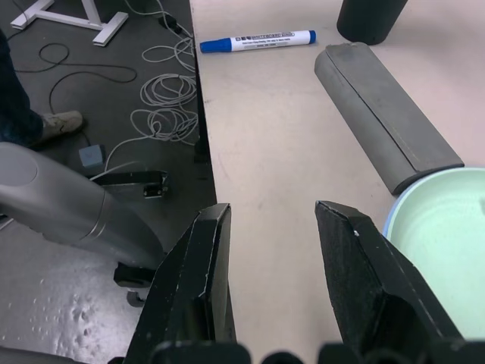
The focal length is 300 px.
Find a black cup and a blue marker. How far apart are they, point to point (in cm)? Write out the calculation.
Black cup: at (366, 22), depth ≈ 28.1 cm
Blue marker: at (304, 37), depth ≈ 28.3 cm
Difference across the image ≈ 6.1 cm
Depth difference = 28.3 − 28.1 = 0.2 cm
Distance = √(difference across the image² + depth difference²) = √(6.1² + 0.2²) = 6.1 cm
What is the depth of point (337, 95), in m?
0.245
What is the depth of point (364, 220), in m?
0.075
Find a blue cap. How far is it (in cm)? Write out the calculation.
Location: (223, 45)
Opposite edges: (200, 46), (231, 44)
Span in pixels = √((231 − 200)² + (46 − 44)²) = 31 px
Physical span ≈ 2.8 cm
Depth = focal length × physical span / span in pixels = 300 × 2.8 / 31 = 27.1 cm
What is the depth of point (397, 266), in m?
0.063
